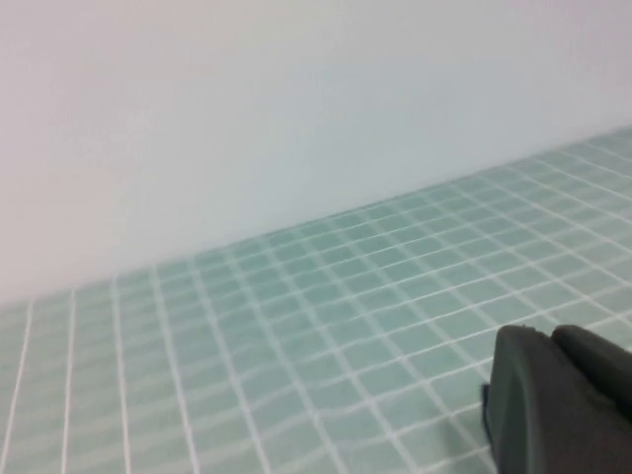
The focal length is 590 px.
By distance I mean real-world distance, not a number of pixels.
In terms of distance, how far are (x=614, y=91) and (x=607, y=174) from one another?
18.2cm

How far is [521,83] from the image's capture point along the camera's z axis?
2.283 ft

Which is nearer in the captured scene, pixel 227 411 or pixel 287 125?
pixel 227 411

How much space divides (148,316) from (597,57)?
596mm

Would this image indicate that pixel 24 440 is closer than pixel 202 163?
Yes

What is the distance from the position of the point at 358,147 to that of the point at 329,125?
0.045 m

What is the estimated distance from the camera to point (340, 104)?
0.627 m

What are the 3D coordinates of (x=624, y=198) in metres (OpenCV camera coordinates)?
(0.299, -0.044, 0.577)

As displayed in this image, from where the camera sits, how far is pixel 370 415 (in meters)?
0.386

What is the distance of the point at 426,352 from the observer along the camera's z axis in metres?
0.434

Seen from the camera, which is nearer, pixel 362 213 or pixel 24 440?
pixel 24 440

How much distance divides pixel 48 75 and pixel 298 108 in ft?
0.765

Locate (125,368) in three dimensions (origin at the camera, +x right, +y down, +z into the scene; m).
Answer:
(-0.147, 0.098, 0.474)

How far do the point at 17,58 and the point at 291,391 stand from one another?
1.186 feet

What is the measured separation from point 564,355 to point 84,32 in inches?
20.47

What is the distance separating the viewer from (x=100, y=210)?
1.935ft

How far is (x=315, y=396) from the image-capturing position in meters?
0.410

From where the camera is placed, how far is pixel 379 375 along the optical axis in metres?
0.419

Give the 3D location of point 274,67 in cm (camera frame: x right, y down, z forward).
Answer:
(-3.7, -17.4, 58.7)

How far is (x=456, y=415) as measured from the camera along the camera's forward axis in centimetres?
37.6

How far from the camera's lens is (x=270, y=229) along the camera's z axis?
0.658m
